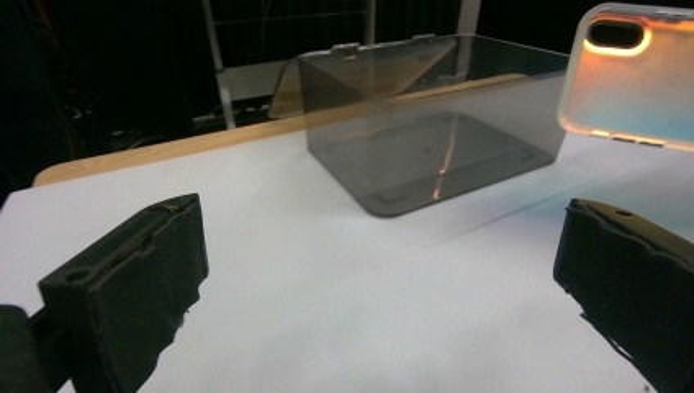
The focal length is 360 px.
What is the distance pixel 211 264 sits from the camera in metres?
0.251

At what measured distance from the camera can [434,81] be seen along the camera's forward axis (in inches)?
17.65

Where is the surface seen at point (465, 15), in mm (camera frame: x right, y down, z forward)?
(630, -966, 1882)

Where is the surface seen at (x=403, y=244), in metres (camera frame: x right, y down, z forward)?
(0.042, 0.036, 0.265)

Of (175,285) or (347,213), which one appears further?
(347,213)

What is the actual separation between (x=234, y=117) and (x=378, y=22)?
0.877 meters

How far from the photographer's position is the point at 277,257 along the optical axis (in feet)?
0.840

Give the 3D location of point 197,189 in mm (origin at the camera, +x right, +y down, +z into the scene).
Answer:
(-141, -7, 334)

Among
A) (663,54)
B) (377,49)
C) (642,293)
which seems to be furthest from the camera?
(377,49)

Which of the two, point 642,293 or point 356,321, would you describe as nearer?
point 642,293

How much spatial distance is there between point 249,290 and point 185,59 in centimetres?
161.0

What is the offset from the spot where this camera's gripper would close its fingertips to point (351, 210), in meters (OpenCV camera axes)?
(-0.006, 0.004, 0.189)

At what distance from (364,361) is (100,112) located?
1.950 m

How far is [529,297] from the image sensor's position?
0.731 ft

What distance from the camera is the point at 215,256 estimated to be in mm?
258

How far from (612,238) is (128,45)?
1.788 m

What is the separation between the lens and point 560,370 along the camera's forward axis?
0.600ft

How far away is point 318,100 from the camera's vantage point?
0.328 metres

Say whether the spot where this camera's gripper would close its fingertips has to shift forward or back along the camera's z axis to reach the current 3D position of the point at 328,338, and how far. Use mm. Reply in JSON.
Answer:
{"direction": "forward", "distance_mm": 87}

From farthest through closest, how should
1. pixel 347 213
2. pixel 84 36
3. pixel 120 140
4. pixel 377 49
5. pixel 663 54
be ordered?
pixel 120 140, pixel 84 36, pixel 377 49, pixel 347 213, pixel 663 54

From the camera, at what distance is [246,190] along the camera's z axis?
330 millimetres

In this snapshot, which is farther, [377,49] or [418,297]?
[377,49]

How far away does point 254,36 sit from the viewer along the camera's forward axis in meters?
1.626

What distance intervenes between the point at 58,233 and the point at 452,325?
0.306m

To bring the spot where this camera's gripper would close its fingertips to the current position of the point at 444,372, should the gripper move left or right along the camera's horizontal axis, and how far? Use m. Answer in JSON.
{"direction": "right", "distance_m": 0.041}

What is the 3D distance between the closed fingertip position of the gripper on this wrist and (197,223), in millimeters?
54

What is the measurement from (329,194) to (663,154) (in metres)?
0.362
